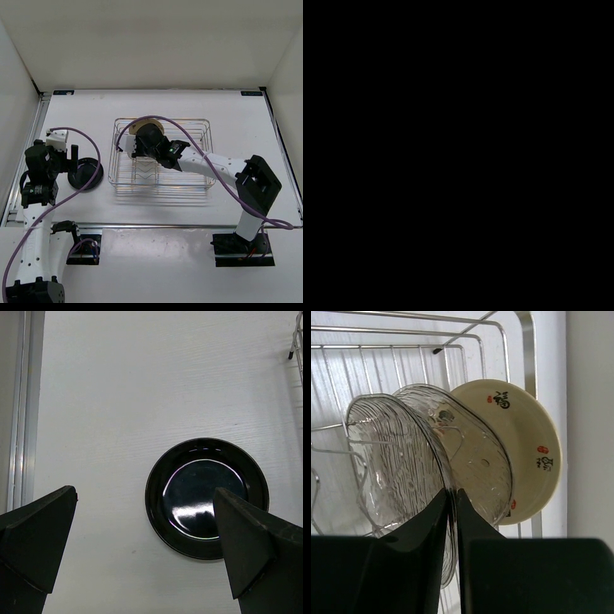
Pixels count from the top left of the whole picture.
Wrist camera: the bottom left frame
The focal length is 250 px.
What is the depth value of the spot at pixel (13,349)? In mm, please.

approximately 485mm

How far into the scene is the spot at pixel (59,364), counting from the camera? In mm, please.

approximately 419mm

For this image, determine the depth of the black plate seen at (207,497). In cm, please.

approximately 32cm

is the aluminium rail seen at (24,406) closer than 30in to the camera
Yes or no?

yes

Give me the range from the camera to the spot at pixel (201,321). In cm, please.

approximately 38cm

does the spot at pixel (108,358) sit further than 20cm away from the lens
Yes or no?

yes

